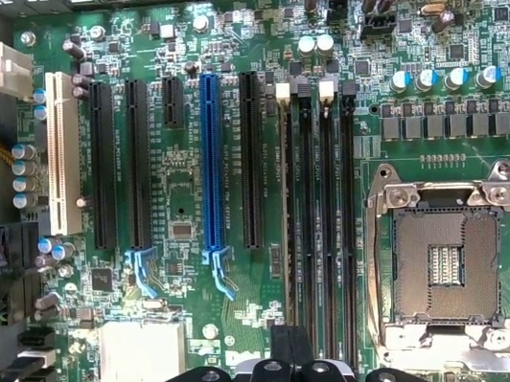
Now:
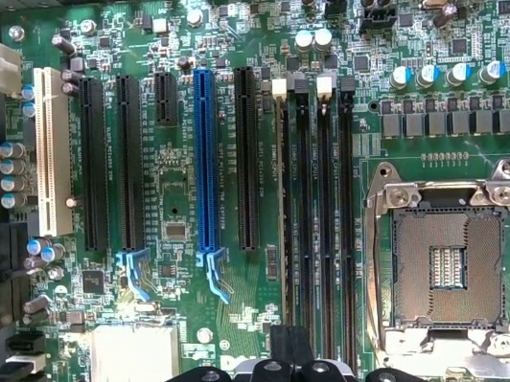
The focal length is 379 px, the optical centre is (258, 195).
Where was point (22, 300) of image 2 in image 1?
[34, 297]
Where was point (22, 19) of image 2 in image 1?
[33, 25]
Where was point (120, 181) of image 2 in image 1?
[128, 182]
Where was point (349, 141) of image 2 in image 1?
[350, 143]
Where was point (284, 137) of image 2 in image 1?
[287, 139]
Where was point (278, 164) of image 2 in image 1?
[282, 165]
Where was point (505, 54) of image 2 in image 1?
[501, 59]
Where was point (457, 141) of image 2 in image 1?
[455, 143]
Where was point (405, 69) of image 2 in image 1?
[405, 73]
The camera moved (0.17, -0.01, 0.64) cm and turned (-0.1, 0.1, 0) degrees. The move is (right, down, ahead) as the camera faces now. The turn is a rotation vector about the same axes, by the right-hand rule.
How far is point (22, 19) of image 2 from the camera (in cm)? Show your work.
In image 1: (33, 25)
Lens distortion: small
Without the rotation = (33, 25) rotated by (0.1, -0.1, 0) degrees = (32, 24)
Disparity in x = 32 - 22 = 10 px
Pixels from centre = 32 - 258 = -226 px
Depth = (focal length · move right - pixels from centre · move ahead) / disparity = (379 · 0.17 - (-226) · 0.64) / 10 = (64.43 - (-144.64)) / 10 = 209.07 / 10 = 20.9 cm
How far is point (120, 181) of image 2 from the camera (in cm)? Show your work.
In image 1: (128, 182)
Lens distortion: small
Without the rotation = (128, 182) rotated by (0.1, -0.1, 0) degrees = (127, 181)
Disparity in x = 127 - 120 = 7 px, too small to triangulate
Depth by eye ≈ 19.7 cm
